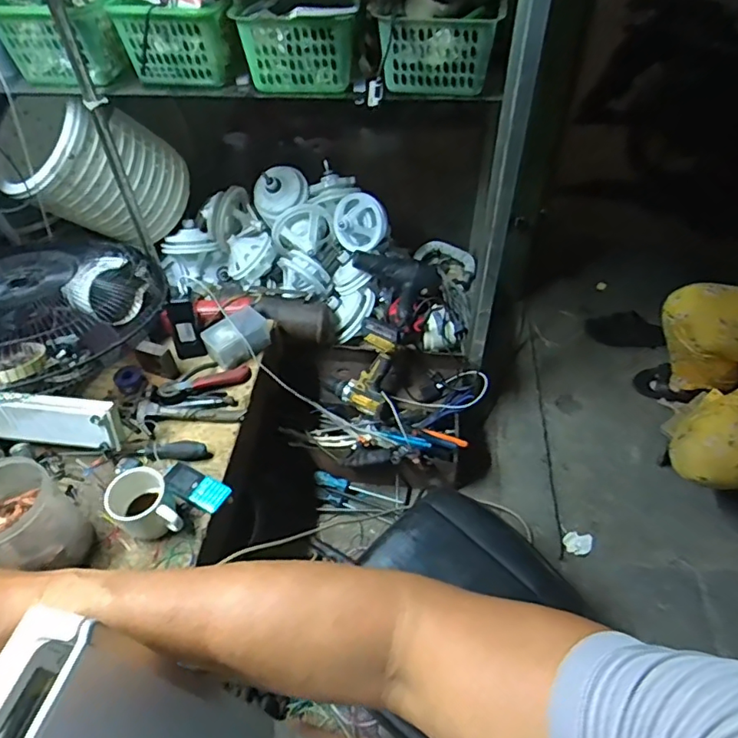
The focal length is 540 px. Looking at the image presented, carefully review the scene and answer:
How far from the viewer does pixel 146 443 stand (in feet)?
3.404

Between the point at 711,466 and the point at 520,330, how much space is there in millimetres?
725

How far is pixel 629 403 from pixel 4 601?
58.95 inches

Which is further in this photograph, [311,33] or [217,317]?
[217,317]

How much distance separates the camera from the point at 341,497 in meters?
1.283

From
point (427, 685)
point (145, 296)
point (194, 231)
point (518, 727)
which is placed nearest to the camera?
point (518, 727)

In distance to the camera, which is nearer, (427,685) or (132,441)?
(427,685)

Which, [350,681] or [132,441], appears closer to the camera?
[350,681]

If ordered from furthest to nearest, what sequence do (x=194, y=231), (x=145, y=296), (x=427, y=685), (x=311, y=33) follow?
(x=194, y=231), (x=145, y=296), (x=311, y=33), (x=427, y=685)

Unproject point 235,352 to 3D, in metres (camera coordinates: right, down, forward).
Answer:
(-0.282, -0.035, 1.143)

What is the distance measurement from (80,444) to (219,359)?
305 millimetres

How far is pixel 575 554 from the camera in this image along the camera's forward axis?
3.987 ft

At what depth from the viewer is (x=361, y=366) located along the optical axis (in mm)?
1381

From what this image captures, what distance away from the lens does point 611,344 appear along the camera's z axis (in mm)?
1680

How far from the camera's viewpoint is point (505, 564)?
35.76 inches

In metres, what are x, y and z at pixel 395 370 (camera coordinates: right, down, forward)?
(0.066, 0.003, 1.361)

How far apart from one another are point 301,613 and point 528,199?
1.423 m

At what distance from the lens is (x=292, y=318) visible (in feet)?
4.195

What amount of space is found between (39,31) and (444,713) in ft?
3.830

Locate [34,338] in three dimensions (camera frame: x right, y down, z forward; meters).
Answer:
(-0.655, -0.059, 1.061)

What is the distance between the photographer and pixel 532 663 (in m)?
0.299

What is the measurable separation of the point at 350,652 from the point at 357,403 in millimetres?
976

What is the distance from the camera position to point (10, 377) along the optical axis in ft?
3.340
